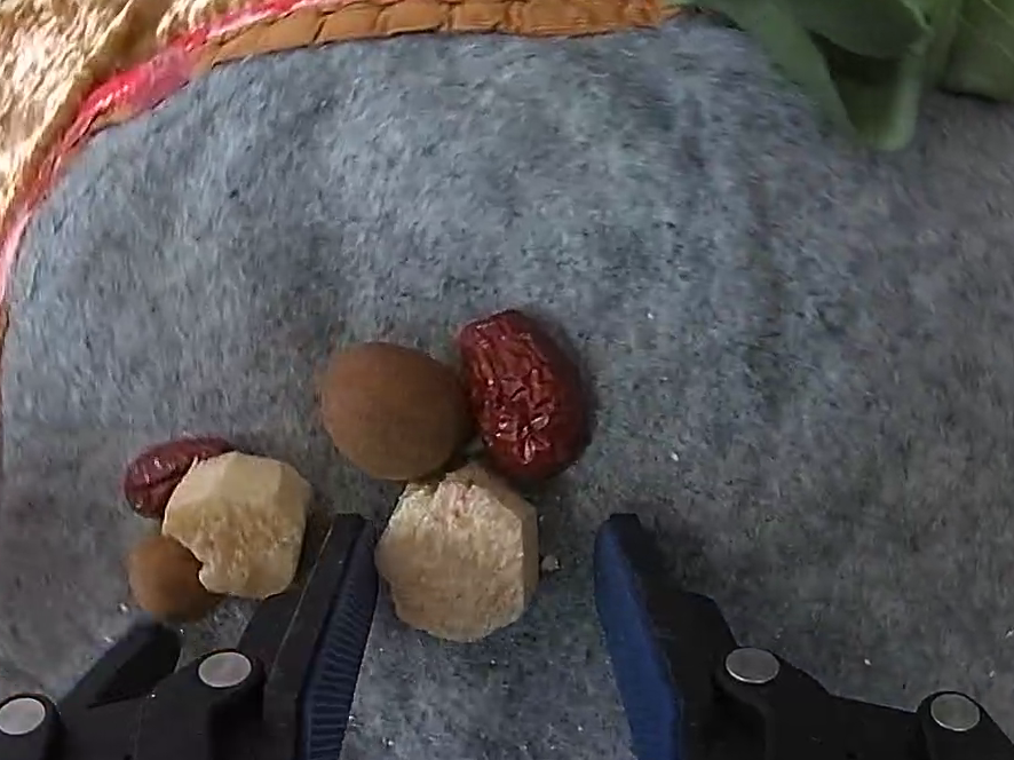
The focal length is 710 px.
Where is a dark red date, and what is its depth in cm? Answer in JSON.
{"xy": [523, 386], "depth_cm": 11.6}
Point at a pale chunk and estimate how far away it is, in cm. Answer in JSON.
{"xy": [237, 509], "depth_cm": 11.8}
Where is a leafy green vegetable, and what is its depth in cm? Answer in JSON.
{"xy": [1007, 4], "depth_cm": 9.1}
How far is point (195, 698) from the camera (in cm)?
6.8
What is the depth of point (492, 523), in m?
0.11
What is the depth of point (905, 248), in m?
0.10
